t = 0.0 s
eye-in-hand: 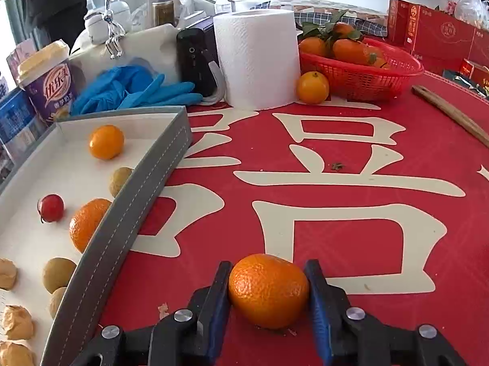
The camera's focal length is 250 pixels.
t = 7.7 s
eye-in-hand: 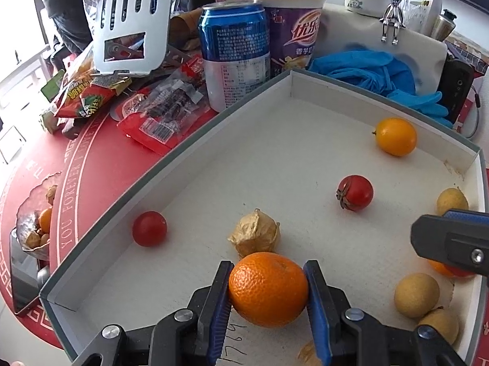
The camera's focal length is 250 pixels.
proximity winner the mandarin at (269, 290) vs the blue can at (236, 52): The mandarin.
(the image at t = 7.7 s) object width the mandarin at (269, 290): 3 centimeters.
